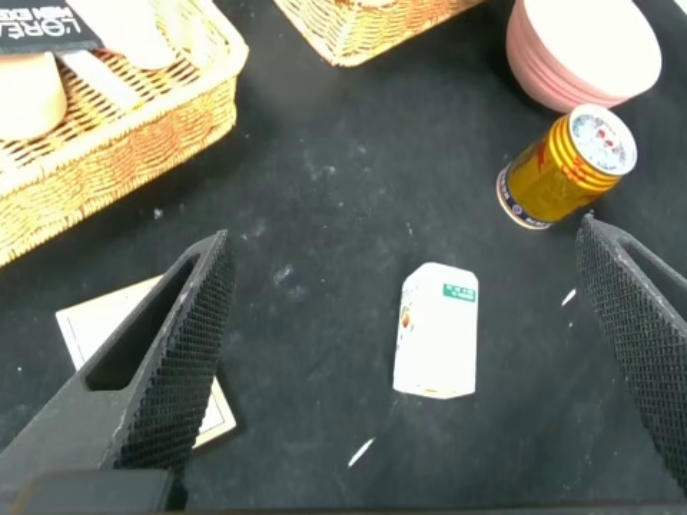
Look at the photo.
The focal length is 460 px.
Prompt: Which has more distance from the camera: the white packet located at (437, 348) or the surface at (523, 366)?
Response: The surface at (523, 366)

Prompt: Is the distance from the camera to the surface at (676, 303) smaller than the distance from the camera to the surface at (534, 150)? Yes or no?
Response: Yes

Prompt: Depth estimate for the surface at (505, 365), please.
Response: 335 millimeters

